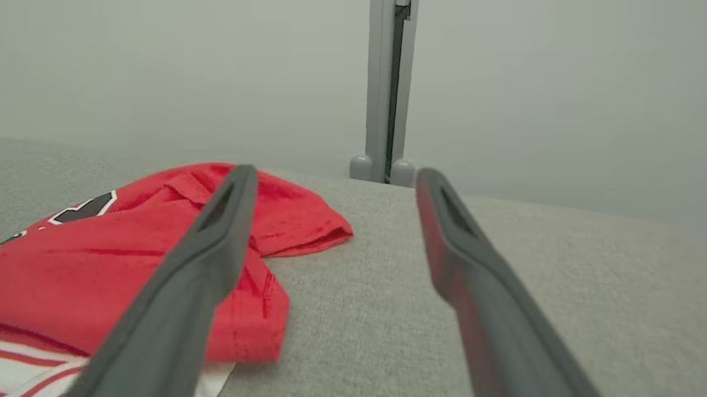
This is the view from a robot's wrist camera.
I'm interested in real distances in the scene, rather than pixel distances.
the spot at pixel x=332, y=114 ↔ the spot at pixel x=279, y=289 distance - 0.45 meters
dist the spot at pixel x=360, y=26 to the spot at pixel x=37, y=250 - 0.48 meters
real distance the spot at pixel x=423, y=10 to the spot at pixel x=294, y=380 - 0.49 meters
